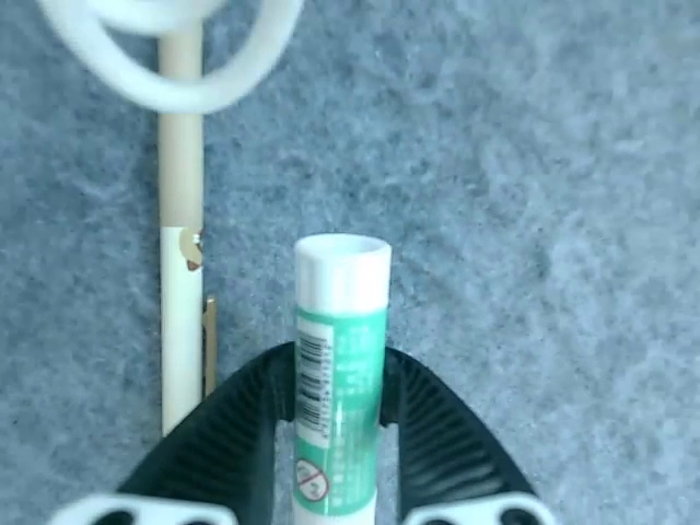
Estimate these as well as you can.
How far is the beige pen @ <181, 275> from where the picture was taken?
(1) 45 inches (2) 22 inches (3) 5 inches (4) 11 inches
3
What's the distance from my viewpoint to the green-and-white glue stick @ <341, 317>?
(1) 3 inches (2) 4 inches (3) 2 inches (4) 1 inch
2
What's the range from the camera to pixel <343, 129>?
(1) 10 inches (2) 6 inches (3) 3 inches
2
What distance separates pixel <181, 107> from the camera?
(1) 2 inches (2) 11 inches (3) 5 inches
3
